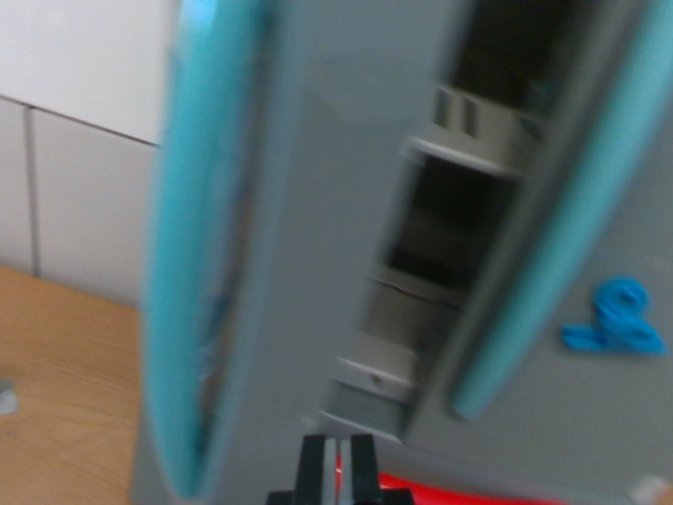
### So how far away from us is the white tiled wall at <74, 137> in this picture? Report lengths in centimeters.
59.2 centimeters.

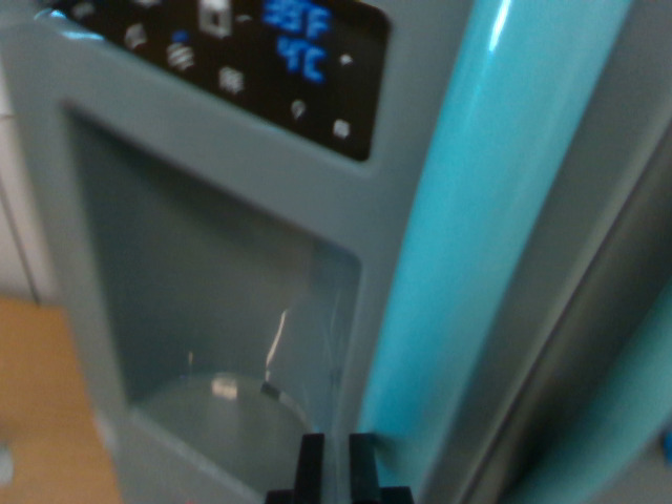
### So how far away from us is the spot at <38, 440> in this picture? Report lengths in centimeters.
49.7 centimeters.

